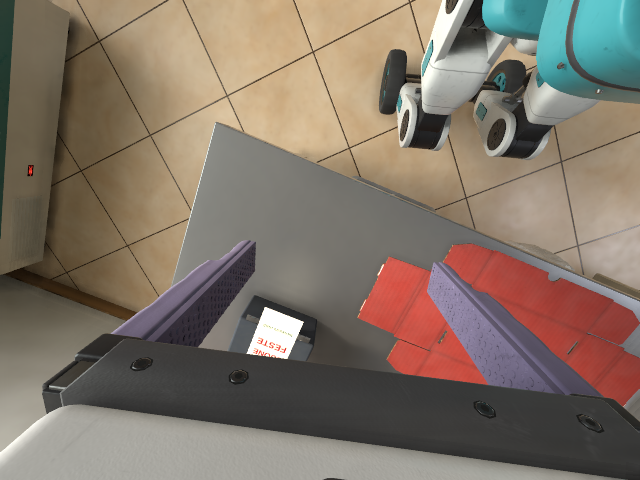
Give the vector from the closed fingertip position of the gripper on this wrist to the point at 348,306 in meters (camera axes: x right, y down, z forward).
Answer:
(0.033, 0.094, 0.272)

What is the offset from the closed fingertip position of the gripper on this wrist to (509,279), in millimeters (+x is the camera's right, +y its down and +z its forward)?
(285, 43, 237)

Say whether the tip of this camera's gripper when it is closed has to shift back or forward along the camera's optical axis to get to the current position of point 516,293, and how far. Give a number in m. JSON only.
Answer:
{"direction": "forward", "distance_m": 0.243}

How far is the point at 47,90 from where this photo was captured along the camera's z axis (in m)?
1.12

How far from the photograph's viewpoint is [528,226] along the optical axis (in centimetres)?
124.6

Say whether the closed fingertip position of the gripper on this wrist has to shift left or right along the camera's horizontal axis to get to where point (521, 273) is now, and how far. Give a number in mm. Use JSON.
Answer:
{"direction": "right", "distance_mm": 301}

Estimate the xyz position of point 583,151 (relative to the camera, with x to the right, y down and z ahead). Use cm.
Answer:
(108.2, -36.3, 114.8)

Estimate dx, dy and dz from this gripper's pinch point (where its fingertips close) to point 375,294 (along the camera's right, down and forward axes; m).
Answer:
(0.076, 0.071, 0.259)

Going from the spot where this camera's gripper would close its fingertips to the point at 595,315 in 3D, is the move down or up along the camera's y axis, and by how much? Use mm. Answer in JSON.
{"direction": "down", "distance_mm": 102}

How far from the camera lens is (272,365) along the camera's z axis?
72 mm

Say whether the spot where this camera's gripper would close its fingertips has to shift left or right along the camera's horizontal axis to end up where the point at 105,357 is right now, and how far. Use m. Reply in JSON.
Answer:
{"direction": "left", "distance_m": 0.069}

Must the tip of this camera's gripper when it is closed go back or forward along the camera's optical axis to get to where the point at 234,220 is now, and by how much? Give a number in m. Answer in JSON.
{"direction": "forward", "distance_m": 0.242}

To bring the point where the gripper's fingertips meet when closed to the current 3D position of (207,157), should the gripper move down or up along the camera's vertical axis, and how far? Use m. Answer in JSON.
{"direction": "up", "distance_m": 0.145}

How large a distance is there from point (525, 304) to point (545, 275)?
55mm

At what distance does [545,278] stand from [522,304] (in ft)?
0.17

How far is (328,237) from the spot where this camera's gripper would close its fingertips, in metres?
0.24

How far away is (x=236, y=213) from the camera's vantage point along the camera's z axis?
1.461 feet

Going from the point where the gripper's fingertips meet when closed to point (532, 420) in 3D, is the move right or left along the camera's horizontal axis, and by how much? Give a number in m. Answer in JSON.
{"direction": "right", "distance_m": 0.032}

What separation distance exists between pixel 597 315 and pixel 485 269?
201 mm

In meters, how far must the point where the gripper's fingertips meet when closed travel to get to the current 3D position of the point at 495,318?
0.10
